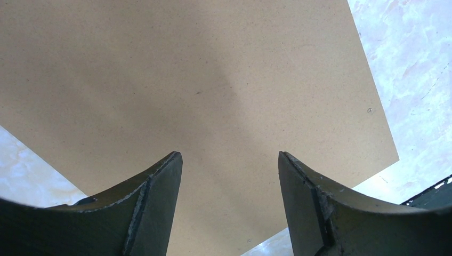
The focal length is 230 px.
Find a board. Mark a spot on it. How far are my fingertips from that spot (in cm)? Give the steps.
Where the fingertips would meet: pixel (229, 158), depth ≈ 14.9 cm
Board: pixel (202, 80), depth ≈ 20.7 cm
Forward = object depth − fingertip depth = 20.7 − 14.9 = 5.8 cm
Right of the fingertips ≈ -2.4 cm
Down from the fingertips ≈ -6.2 cm
Straight-line distance = √(forward² + right² + down²) = √(5.8² + (-2.4)² + (-6.2)²) = 8.8 cm
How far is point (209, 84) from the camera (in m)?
0.209
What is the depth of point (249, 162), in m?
0.247
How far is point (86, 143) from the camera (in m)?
0.211
